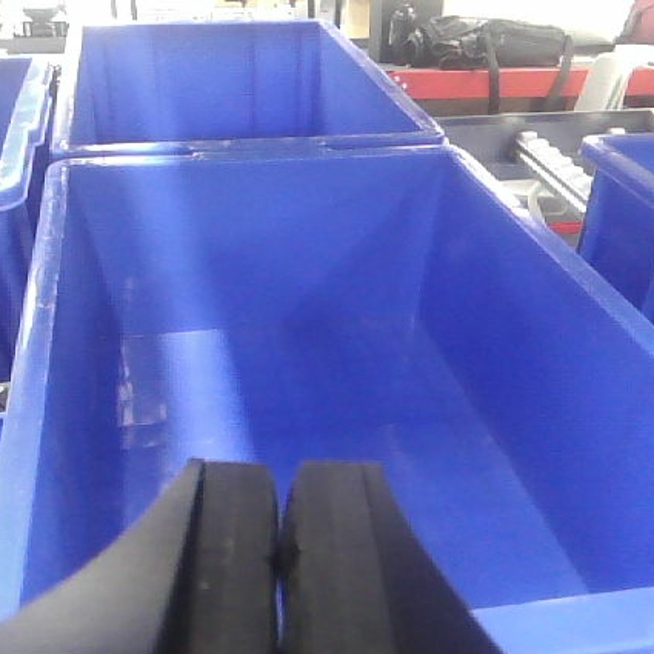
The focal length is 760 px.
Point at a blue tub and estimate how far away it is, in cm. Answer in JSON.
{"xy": [166, 88], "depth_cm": 107.5}
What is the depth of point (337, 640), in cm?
7.7
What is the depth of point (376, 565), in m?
0.091
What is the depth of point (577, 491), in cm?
49.0
